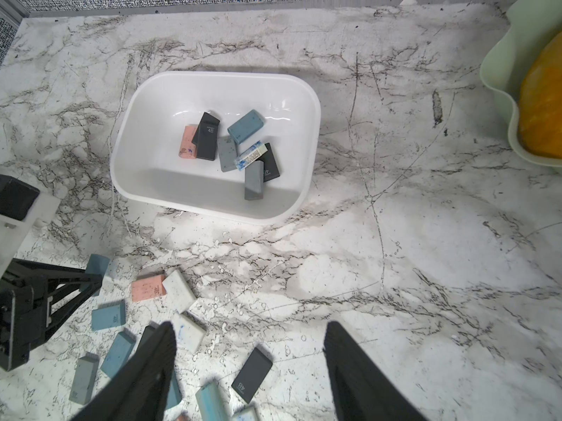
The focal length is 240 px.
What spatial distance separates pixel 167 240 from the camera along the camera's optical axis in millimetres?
312

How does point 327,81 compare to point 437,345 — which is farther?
point 327,81

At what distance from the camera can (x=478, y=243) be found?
0.919ft

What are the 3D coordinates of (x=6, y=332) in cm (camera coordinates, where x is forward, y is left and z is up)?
(16.8, 22.4, -9.3)

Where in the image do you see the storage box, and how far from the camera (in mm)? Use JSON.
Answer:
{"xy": [215, 75], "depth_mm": 281}

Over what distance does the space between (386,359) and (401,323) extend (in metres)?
0.037

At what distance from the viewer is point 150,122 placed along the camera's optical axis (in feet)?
1.042

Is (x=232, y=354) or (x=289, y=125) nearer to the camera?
(x=232, y=354)

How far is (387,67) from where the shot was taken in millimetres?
333

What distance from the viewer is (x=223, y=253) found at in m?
0.302

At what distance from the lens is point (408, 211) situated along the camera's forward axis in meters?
0.293

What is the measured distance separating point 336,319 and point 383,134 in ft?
0.710

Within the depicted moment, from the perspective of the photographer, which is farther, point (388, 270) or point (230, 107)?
point (230, 107)

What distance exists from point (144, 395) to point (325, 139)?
305 millimetres

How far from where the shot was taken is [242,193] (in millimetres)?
313

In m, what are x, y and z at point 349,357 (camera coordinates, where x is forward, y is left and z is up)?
(0.079, -0.021, -0.043)

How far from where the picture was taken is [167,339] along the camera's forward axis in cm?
8.5

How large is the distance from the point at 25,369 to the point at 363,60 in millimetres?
618
